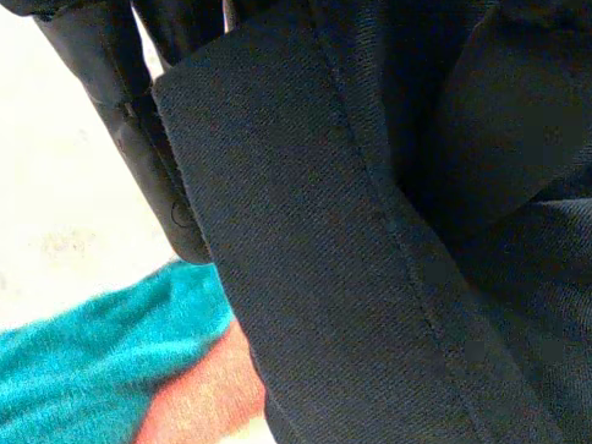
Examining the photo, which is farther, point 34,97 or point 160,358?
point 34,97

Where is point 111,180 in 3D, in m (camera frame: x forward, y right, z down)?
(0.616, -0.228, -0.051)

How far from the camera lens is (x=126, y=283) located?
2.122ft

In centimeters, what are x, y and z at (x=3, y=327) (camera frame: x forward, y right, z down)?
(61.4, -36.4, 13.2)

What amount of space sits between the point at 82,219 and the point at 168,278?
0.891 feet

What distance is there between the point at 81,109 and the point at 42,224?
147 mm

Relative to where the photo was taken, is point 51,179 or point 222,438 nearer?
point 222,438

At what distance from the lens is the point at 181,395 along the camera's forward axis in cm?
30.2

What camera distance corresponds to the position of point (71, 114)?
1.928 feet

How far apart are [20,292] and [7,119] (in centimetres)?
20.9

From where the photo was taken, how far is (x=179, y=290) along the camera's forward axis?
381 millimetres

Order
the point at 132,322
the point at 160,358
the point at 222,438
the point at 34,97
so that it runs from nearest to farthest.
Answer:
the point at 222,438, the point at 160,358, the point at 132,322, the point at 34,97

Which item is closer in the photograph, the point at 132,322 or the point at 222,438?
the point at 222,438

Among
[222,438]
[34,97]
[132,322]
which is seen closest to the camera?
[222,438]

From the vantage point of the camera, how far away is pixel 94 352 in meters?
0.380

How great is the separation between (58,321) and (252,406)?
22.0 centimetres

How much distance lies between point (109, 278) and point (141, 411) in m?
0.369

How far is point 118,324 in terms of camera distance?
39.2cm

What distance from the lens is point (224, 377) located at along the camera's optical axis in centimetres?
29.8

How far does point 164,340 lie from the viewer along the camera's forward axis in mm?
340

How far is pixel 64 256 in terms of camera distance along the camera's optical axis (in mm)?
618

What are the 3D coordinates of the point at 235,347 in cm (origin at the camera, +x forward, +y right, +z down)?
(31.9, -4.0, 8.4)

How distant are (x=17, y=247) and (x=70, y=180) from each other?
10.3 cm
